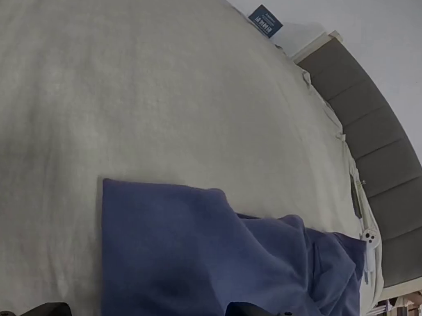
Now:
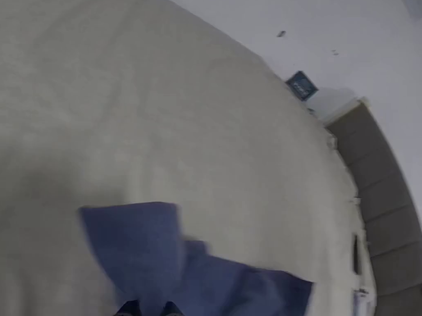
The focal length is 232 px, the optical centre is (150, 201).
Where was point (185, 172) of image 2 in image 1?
[124, 81]
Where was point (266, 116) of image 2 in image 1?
[234, 38]
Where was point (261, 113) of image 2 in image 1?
[227, 34]
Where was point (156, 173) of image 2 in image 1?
[67, 82]
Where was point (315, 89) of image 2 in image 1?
[279, 25]
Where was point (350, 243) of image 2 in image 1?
[347, 183]
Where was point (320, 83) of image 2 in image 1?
[285, 19]
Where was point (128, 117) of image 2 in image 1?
[23, 17]
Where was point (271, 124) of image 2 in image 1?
[241, 47]
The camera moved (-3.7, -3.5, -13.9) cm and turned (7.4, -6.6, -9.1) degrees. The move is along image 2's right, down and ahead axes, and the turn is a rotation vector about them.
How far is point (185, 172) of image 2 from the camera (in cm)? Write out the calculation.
Same point in image 1: (124, 81)
Lens distortion: too large to triangulate
Depth by eye ≈ 32.6 cm
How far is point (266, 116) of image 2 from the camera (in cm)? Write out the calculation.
Same point in image 1: (234, 38)
Lens distortion: too large to triangulate
Depth by eye ≈ 56.9 cm
